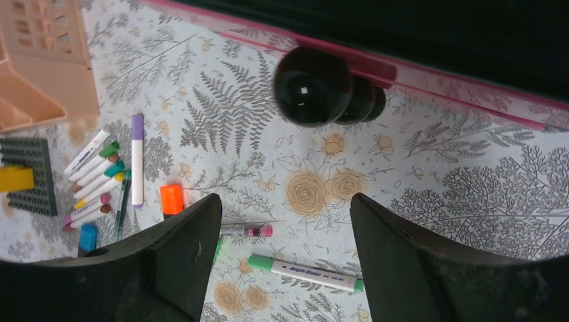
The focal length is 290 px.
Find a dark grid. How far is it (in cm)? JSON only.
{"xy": [44, 178], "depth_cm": 46.2}
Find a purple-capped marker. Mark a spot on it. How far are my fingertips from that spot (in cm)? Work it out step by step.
Where the fingertips would meet: pixel (285, 200), depth ≈ 14.9 cm
Purple-capped marker: pixel (137, 157), depth ≈ 36.5 cm
Forward = object depth − fingertip depth = 36.5 − 14.9 = 21.6 cm
Right of the fingertips ≈ -18.9 cm
Down from the fingertips ≈ -2.6 cm
Total distance = √(forward² + right² + down²) = √(21.6² + (-18.9)² + (-2.6)²) = 28.8 cm
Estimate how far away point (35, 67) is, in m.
0.33
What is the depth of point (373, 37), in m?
0.07
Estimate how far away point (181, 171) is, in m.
0.35
